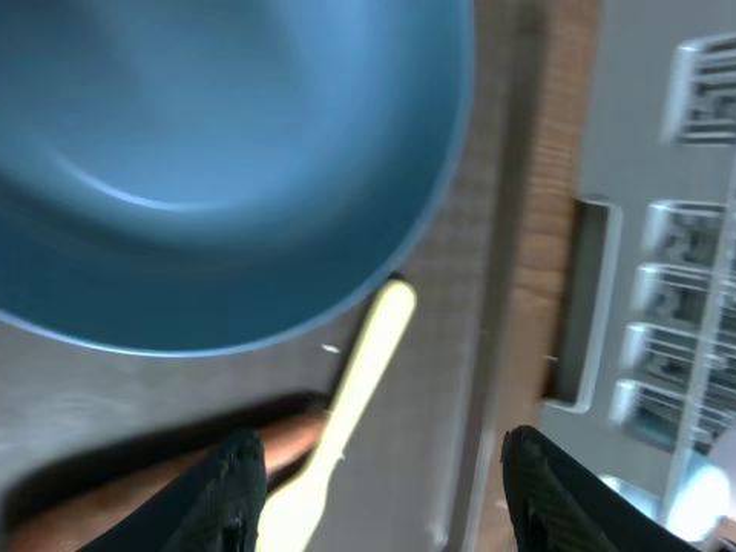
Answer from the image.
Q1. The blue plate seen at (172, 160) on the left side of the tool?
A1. Yes

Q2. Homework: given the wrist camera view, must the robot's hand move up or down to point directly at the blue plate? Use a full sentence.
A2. For pointing at the blue plate, the required shift in the wrist image is up.

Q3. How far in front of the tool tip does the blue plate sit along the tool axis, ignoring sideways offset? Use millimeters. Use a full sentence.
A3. The approach depth from the fingertips to the blue plate is about 116 millimetres.

